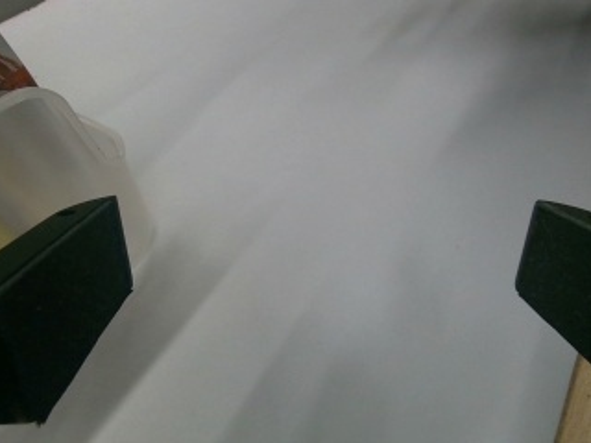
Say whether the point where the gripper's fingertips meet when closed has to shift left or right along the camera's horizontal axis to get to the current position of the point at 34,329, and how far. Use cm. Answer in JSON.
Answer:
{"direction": "left", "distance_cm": 5.1}

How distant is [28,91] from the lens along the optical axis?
0.11 meters

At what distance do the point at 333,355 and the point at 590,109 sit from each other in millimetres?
190

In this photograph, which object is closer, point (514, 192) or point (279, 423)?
point (279, 423)

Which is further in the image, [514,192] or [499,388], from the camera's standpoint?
[514,192]

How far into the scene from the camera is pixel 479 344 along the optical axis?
0.14 m

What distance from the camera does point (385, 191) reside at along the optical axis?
19.1 cm

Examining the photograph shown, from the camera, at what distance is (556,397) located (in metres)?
0.13

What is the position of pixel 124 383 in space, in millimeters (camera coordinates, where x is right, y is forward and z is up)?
(-63, 148, -60)

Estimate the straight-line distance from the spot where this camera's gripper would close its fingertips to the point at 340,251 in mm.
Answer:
63

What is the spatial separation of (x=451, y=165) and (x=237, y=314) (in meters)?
0.12

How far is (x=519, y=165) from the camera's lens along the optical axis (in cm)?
19.1

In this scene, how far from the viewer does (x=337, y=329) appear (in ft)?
0.49

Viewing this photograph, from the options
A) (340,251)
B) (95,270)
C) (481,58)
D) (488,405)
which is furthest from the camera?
(481,58)

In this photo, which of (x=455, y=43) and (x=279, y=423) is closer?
(x=279, y=423)

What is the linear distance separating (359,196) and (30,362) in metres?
0.15

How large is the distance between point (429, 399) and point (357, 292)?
0.05 metres

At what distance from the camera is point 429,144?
0.21m

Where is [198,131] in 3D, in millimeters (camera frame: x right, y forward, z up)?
(-58, 238, 53)

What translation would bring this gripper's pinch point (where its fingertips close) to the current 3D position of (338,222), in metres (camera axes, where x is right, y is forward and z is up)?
(0.010, 0.071, 0.002)

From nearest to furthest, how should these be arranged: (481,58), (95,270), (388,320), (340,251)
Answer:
(95,270), (388,320), (340,251), (481,58)

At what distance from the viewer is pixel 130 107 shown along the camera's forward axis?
0.26m

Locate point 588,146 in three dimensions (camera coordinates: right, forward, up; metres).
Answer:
(0.143, 0.194, 0.037)

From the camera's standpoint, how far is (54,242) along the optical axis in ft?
0.23

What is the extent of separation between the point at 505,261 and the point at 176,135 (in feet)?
0.61

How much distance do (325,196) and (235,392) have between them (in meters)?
0.10

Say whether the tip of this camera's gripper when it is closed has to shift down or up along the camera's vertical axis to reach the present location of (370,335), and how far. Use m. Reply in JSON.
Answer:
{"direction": "down", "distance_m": 0.040}
